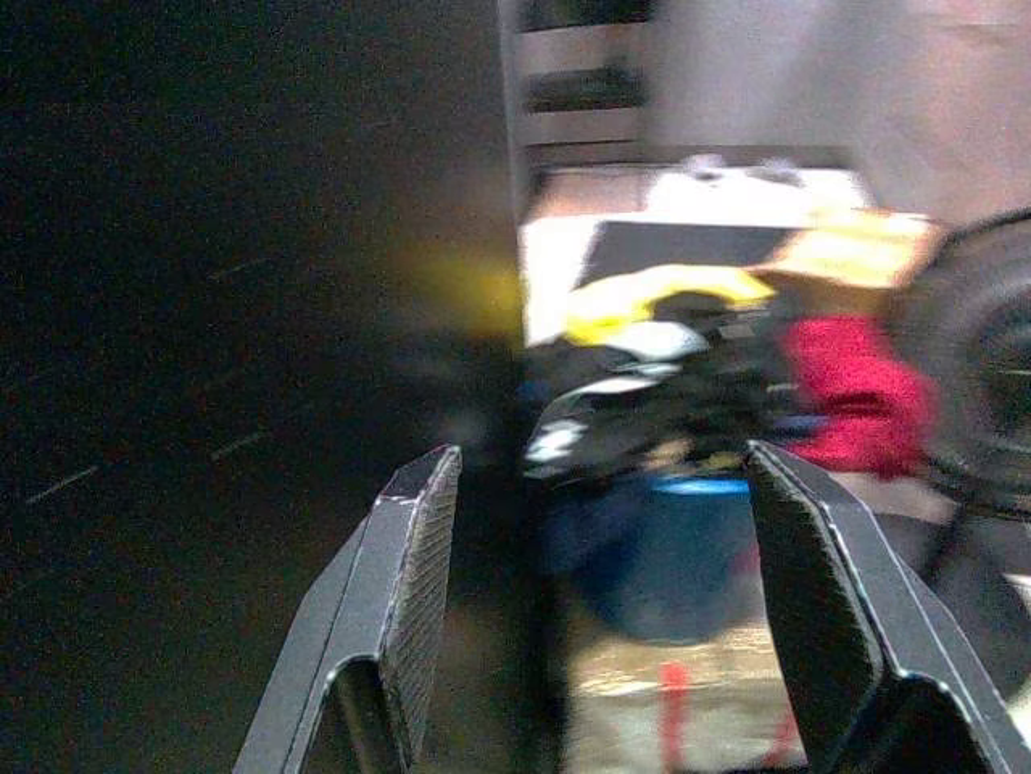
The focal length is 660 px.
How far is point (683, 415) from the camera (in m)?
0.479
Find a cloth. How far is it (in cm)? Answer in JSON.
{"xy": [875, 402], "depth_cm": 49.2}
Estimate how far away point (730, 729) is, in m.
0.655
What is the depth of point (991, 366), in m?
0.645
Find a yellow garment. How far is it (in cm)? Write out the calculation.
Location: (606, 305)
Edges: (565, 321), (748, 274)
Span in the image = sqrt((748 - 565)^2 + (321 - 274)^2) = 189 px
Actual span ≈ 18.3 cm
Depth = focal length * actual span / span in the image = 660 * 18.3 / 189 = 63.9 cm
